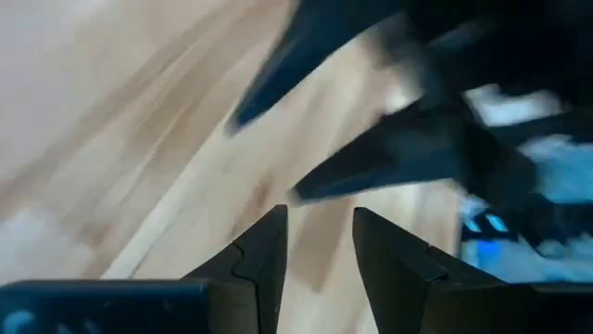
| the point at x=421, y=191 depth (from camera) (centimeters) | 35.5 |
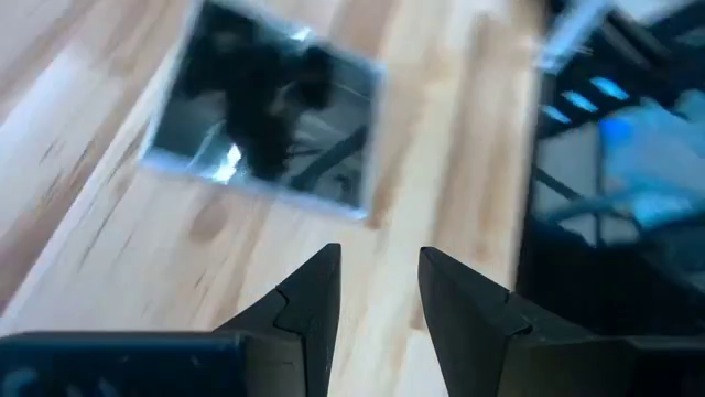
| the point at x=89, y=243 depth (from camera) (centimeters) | 18.8 |
